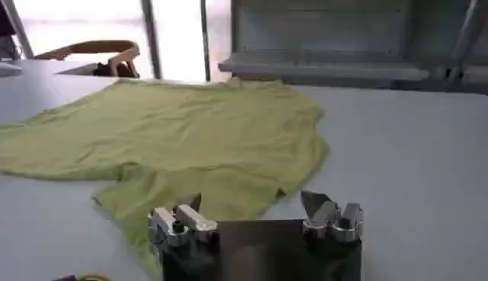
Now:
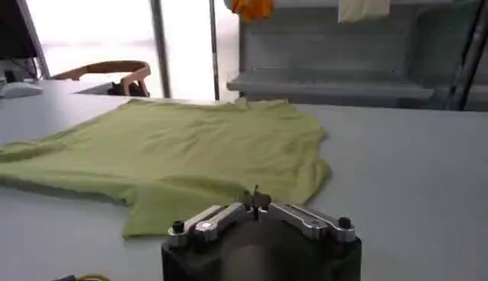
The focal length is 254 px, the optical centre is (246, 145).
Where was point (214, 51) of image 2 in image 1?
[204, 31]
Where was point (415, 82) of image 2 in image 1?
[410, 63]
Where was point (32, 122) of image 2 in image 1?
[13, 103]
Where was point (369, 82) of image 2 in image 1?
[364, 63]
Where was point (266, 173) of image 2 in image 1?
[263, 154]
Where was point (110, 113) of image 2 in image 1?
[98, 94]
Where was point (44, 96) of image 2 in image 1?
[25, 77]
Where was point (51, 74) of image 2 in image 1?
[34, 53]
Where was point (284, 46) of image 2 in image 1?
[278, 25]
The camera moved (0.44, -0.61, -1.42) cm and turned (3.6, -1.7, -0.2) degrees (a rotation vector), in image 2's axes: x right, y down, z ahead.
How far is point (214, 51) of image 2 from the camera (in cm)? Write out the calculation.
Match in image 1: (204, 31)
Lens distortion: small
Without the rotation = (204, 31) rotated by (-3.6, 1.7, 0.2) degrees = (213, 50)
Shift in x = 213 - 214 = -1 px, too small to triangulate
Depth by eye ≈ 109.2 cm
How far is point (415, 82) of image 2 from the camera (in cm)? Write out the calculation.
Match in image 1: (410, 63)
Lens distortion: small
Without the rotation = (410, 63) rotated by (-3.6, 1.7, 0.2) degrees = (418, 79)
Shift in x = 418 - 415 = 3 px, too small to triangulate
Depth by eye ≈ 117.1 cm
